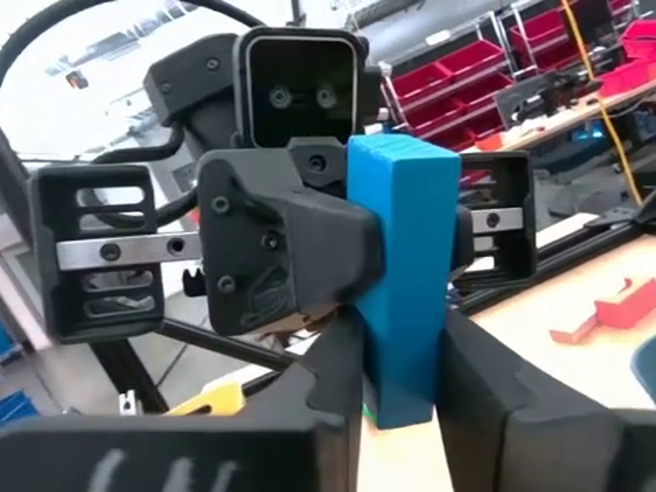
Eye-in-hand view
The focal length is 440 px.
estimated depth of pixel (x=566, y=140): 3.04m
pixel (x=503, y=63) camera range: 3.83m
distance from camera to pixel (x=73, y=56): 3.80m
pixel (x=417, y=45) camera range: 4.10m
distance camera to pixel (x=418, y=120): 3.96m
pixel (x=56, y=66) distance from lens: 3.79m
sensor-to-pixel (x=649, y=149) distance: 3.15m
